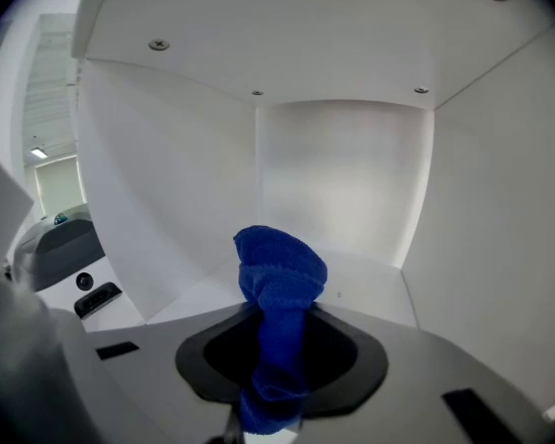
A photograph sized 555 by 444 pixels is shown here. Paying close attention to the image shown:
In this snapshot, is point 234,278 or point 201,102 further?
point 234,278

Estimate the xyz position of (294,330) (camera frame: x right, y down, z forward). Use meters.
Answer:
(0.009, 0.063, 0.077)

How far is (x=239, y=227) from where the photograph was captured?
0.243 metres

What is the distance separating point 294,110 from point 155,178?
217mm

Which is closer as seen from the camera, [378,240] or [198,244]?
[198,244]

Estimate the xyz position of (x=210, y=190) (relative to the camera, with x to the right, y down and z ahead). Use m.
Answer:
(-0.083, -0.040, 0.180)

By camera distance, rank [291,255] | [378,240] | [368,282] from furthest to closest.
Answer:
[378,240] > [368,282] > [291,255]

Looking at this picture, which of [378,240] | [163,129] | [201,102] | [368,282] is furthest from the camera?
[378,240]

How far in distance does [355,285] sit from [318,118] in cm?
24.5

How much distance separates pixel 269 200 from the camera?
28.4 cm

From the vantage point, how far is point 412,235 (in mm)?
178

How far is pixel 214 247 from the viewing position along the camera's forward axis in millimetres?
199

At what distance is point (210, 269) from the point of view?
0.195 meters

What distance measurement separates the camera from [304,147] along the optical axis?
0.753ft

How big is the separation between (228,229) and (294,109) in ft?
0.706

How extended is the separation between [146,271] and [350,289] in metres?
0.226

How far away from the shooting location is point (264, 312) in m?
0.079

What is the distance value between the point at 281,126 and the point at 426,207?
246mm

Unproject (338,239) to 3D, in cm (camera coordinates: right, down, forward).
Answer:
(10.3, 3.0, 24.6)

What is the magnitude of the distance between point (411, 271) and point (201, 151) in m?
0.301

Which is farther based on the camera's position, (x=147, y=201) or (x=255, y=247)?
(x=147, y=201)

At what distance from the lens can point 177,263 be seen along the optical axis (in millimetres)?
149

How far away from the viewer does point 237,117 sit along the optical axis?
0.621 ft
